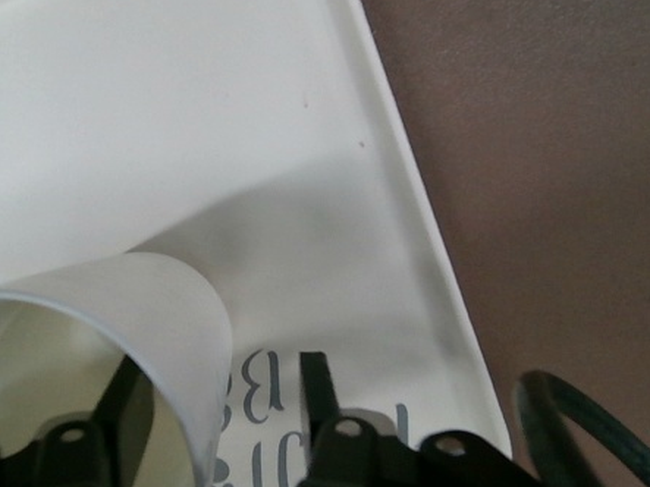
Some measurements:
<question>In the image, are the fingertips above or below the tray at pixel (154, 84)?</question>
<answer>below</answer>
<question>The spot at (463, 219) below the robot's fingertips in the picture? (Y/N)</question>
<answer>N</answer>
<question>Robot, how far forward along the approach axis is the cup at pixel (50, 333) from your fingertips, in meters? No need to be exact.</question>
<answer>0.02 meters</answer>
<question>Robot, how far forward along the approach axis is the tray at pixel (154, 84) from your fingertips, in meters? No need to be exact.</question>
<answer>0.03 meters</answer>
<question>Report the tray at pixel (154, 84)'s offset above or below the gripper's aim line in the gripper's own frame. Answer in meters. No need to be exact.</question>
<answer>up: 0.09 meters</answer>
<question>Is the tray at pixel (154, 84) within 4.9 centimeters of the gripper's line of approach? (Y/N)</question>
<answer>N</answer>
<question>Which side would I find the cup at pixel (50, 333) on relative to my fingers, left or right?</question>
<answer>left</answer>
